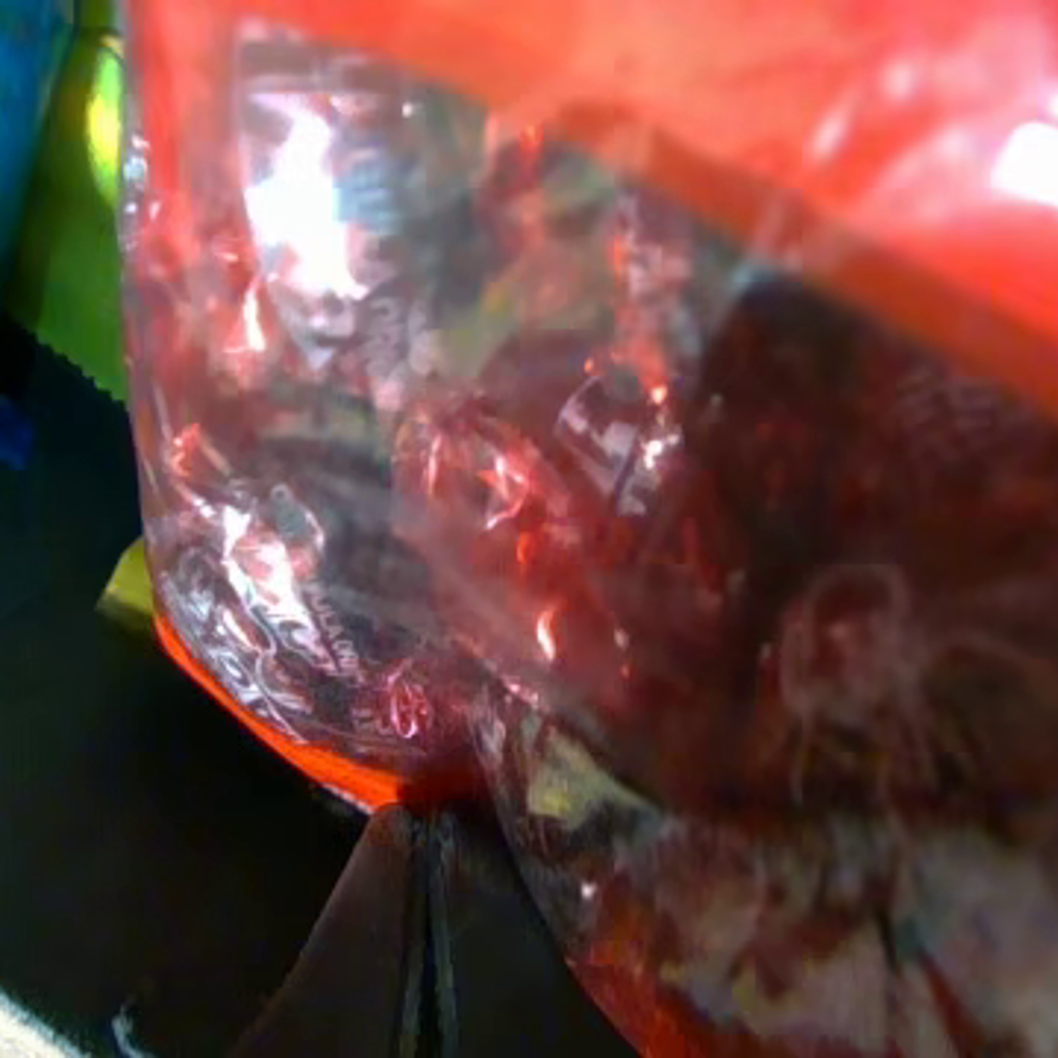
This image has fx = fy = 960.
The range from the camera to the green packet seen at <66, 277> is 139 mm.
